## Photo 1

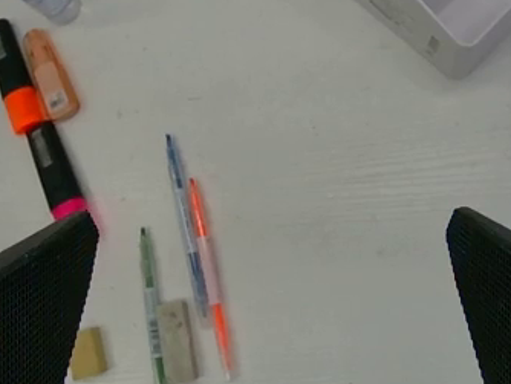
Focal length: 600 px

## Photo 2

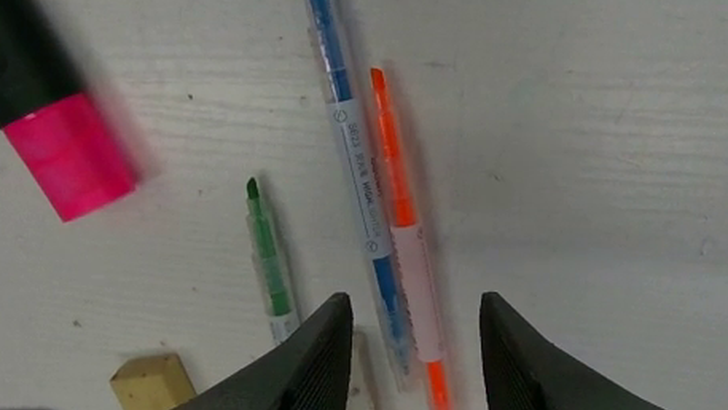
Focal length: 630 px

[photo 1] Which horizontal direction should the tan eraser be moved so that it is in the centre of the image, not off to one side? Right.
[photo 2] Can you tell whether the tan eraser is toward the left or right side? Left.
